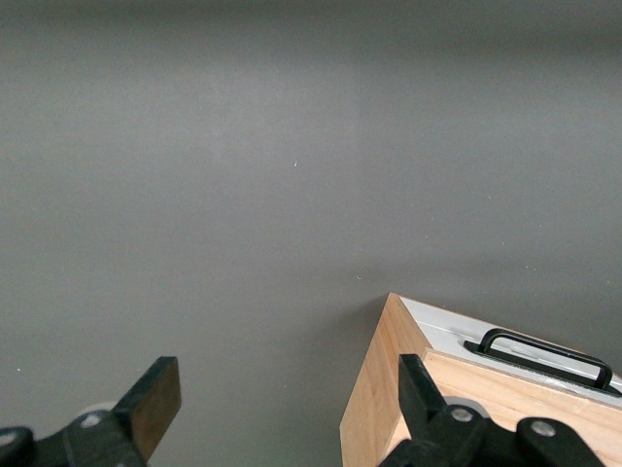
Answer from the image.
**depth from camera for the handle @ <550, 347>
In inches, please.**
Approx. 17.7in

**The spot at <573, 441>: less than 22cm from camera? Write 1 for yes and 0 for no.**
1

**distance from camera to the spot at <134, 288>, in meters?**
Approx. 0.607m

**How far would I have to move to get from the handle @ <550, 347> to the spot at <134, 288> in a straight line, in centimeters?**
Approx. 59.8cm

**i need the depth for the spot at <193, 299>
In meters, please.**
Approx. 0.610m

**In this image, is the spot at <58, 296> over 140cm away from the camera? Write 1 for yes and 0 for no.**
0

